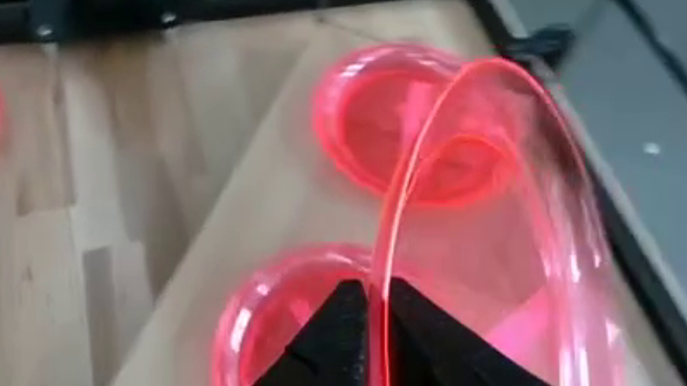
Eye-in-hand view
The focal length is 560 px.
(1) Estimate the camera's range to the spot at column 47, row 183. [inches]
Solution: 17 inches
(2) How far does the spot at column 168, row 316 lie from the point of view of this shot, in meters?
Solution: 0.34 meters
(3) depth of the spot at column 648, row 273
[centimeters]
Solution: 46 centimeters
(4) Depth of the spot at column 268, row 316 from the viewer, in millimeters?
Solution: 347 millimeters
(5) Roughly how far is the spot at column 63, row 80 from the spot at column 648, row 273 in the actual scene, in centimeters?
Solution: 52 centimeters
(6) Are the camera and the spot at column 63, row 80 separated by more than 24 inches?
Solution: No
